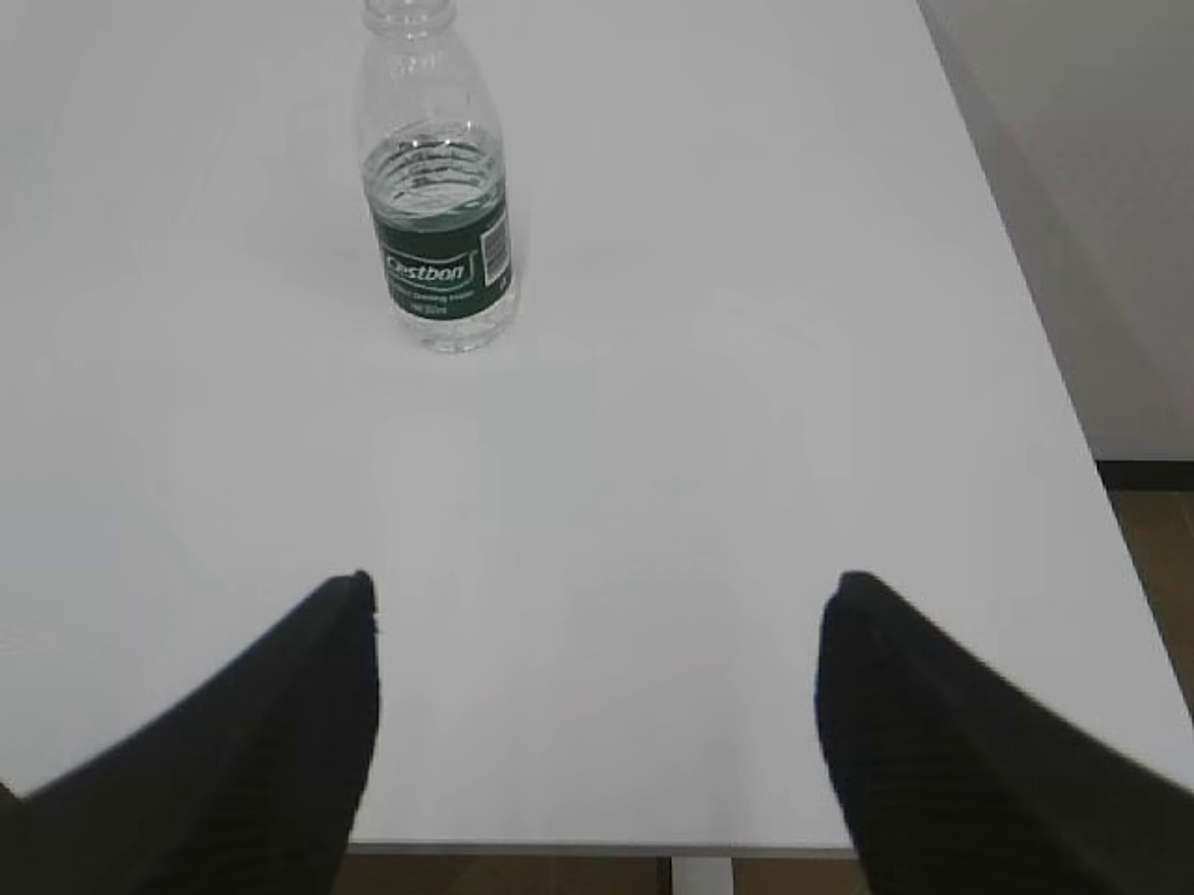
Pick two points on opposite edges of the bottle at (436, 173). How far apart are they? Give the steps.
Actual size ≈ 5.6 cm
Opposite edges: (365, 181), (504, 167)
Size in the image = √((504 - 365)² + (181 - 167)²) = 140 px
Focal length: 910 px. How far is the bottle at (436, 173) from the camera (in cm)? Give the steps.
Depth = focal length · actual size / size in the image = 910 · 5.6 / 140 = 36.4 cm
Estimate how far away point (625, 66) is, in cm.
58.2
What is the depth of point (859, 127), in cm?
54.8
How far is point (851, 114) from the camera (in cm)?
55.6
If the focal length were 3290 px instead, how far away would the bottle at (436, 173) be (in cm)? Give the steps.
Depth = focal length · actual size / size in the image = 3290 · 5.6 / 140 = 131.6 cm
